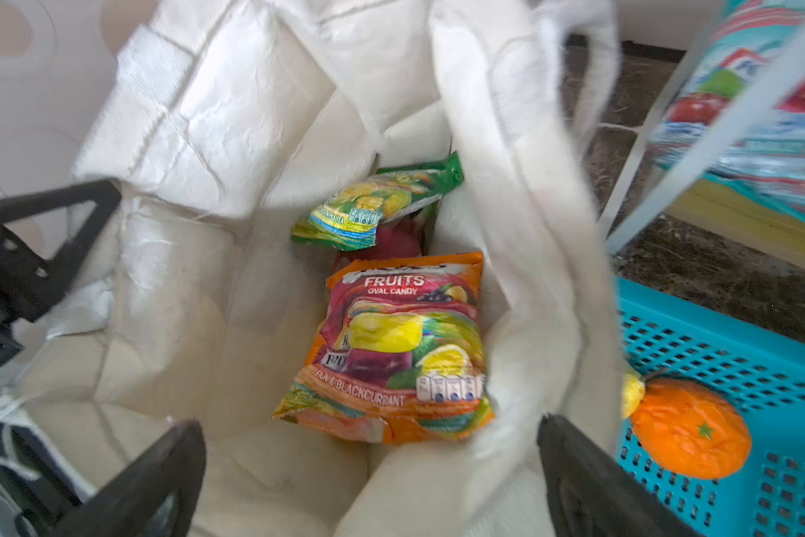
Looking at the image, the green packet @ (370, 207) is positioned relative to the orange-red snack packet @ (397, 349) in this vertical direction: up.
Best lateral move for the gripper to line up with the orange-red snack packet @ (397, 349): right.
